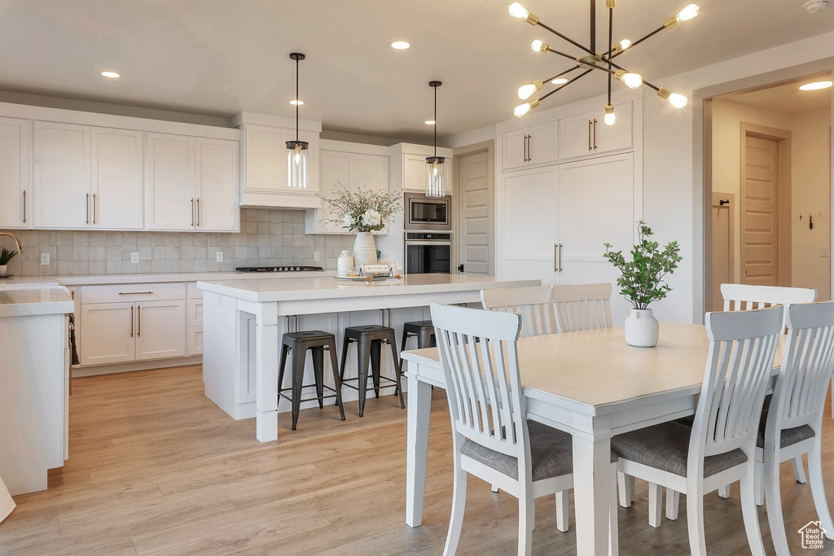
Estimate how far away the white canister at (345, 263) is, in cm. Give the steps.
Opposite edges: (345, 249), (345, 276)
Actual size ≈ 19.8 cm
Size in the image = 276 - 249 = 27 px
Focal length ≈ 560 px
Depth = focal length · actual size / size in the image = 560 · 19.8 / 27 = 410.7 cm
